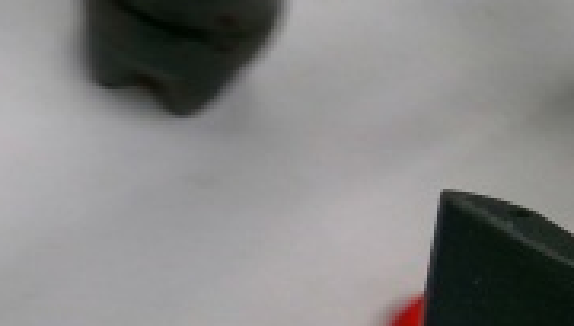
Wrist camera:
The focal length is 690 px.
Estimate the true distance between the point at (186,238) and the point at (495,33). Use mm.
It's about 181 mm.
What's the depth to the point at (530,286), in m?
Looks like 0.092 m.
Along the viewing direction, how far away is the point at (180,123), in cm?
Estimated at 21.5 cm.
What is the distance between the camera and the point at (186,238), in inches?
Estimated at 7.4 in.
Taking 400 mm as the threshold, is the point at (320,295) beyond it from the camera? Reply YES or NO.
NO.
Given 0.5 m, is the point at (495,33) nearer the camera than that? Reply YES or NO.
YES.
